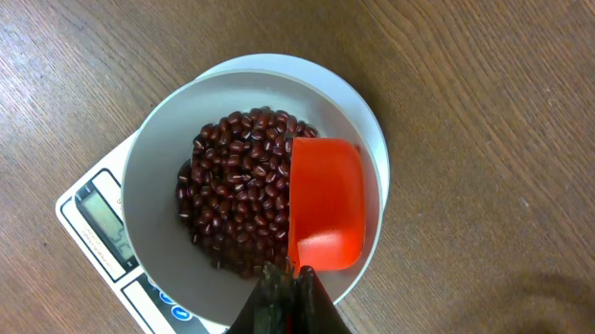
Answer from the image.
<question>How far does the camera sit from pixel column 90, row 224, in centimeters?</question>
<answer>21.9</answer>
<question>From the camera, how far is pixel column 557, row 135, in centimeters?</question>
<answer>20.9</answer>
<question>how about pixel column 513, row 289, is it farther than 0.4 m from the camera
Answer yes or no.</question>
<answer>No.</answer>
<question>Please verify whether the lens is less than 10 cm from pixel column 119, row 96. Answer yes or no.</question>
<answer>No.</answer>
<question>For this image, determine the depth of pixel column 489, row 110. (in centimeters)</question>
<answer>21.0</answer>
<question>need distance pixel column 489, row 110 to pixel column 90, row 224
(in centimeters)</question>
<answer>28.9</answer>
